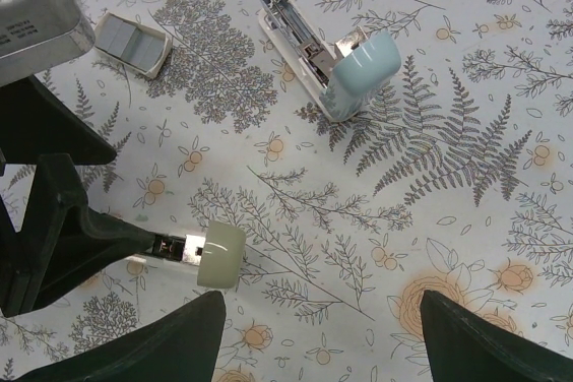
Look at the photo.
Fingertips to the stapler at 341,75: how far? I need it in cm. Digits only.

9.5

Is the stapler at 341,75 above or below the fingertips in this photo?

above

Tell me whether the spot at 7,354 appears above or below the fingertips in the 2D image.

below

